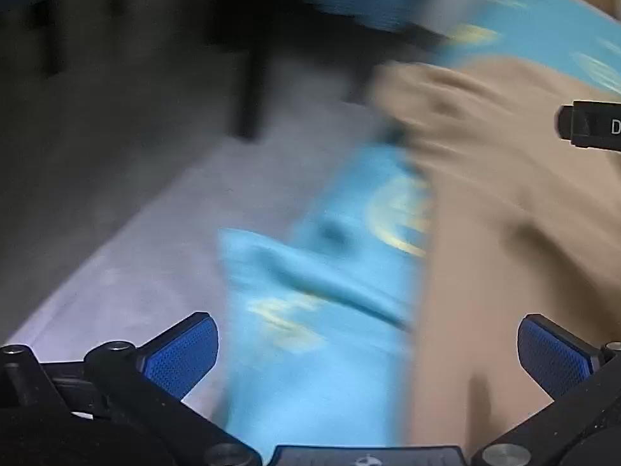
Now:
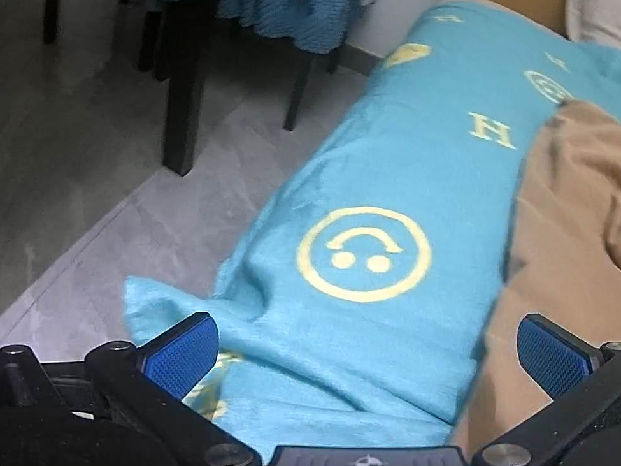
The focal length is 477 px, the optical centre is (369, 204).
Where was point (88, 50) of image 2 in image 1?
[155, 23]
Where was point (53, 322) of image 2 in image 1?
[125, 279]
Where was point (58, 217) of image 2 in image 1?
[130, 181]
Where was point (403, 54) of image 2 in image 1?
[466, 36]
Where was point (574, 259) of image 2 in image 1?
[612, 231]
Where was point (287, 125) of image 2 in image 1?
[353, 98]
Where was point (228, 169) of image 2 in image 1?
[295, 139]
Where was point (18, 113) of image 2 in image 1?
[89, 84]
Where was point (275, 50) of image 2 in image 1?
[341, 27]
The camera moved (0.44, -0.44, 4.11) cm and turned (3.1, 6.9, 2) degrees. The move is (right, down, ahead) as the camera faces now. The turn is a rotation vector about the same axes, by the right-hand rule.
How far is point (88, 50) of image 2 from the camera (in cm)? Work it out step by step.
Match in image 1: (155, 23)
Lens distortion: too large to triangulate
Estimated depth ≈ 99.7 cm
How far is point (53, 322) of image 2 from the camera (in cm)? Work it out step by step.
Match in image 1: (125, 279)
Lens distortion: too large to triangulate
Estimated depth ≈ 53.0 cm
